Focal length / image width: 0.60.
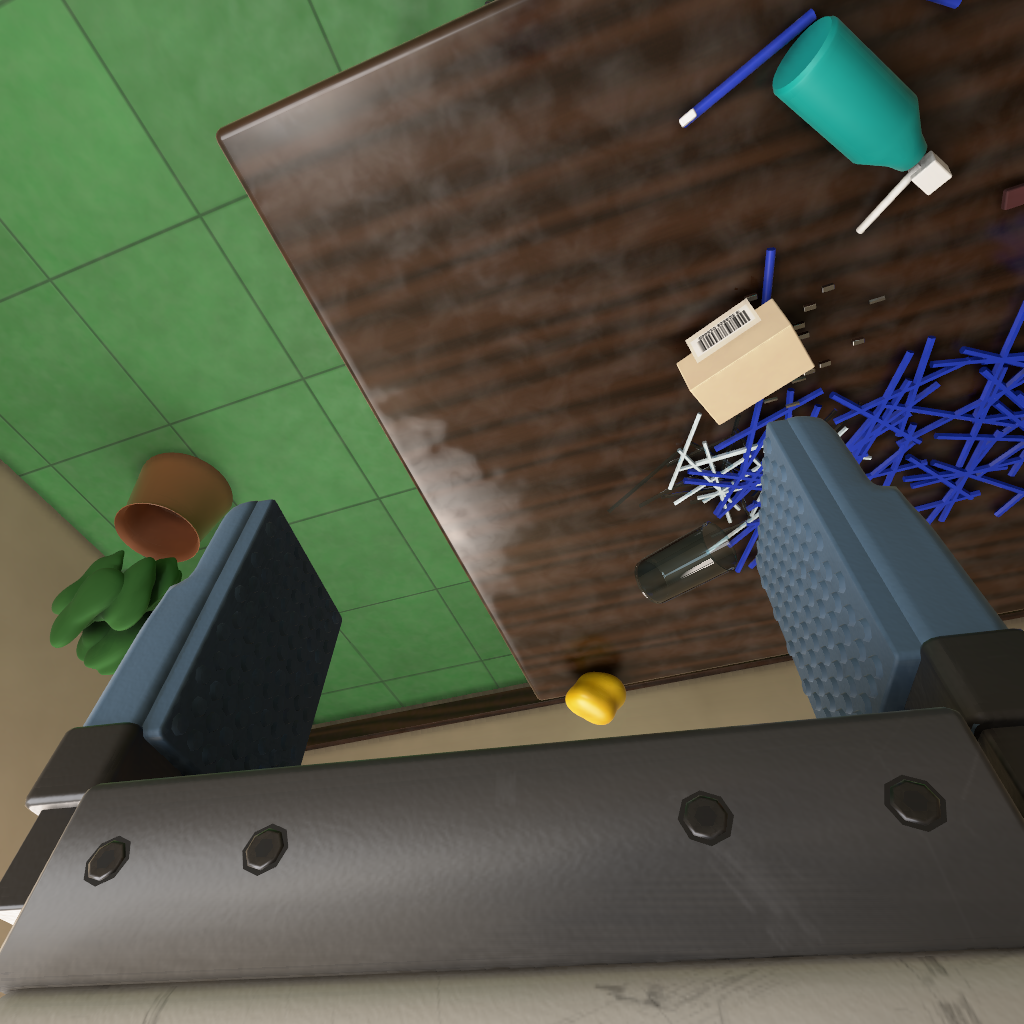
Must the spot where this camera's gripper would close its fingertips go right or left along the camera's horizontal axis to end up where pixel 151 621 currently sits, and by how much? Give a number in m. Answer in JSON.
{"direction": "left", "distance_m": 0.062}

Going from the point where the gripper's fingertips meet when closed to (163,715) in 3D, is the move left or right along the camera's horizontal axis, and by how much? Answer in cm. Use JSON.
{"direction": "left", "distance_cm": 5.2}

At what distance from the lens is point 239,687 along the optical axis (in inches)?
4.15

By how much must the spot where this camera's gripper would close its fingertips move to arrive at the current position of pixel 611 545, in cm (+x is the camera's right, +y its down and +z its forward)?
(15.2, 4.8, 84.4)

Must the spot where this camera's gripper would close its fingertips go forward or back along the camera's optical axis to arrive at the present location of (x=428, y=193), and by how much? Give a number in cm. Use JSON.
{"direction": "forward", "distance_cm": 52.2}

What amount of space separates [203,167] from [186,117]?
89mm

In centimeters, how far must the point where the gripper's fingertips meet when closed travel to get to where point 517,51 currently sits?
61.5

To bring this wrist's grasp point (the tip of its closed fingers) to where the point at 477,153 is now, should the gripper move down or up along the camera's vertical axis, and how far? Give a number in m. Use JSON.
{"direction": "up", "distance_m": 0.363}

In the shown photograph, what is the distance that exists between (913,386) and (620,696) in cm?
67.9

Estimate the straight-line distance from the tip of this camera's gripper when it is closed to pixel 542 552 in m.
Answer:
0.859

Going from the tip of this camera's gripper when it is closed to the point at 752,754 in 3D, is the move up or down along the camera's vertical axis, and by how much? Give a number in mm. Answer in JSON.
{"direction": "down", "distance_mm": 19}

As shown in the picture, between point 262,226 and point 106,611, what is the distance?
3.043 ft

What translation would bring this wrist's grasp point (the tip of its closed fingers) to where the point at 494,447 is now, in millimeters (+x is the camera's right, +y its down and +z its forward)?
(-27, -93, 728)

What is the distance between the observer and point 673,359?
0.771 metres

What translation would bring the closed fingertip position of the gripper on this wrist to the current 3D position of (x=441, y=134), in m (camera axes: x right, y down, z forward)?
(-0.072, -0.376, 0.487)

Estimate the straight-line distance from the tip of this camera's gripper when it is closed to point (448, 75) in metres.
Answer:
0.618

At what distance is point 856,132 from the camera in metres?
0.563

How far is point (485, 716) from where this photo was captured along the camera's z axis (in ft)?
7.933

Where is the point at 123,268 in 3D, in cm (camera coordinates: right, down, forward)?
(-89.3, -56.0, 144.4)

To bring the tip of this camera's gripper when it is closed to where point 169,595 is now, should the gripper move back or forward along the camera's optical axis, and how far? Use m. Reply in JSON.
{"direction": "back", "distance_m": 0.023}
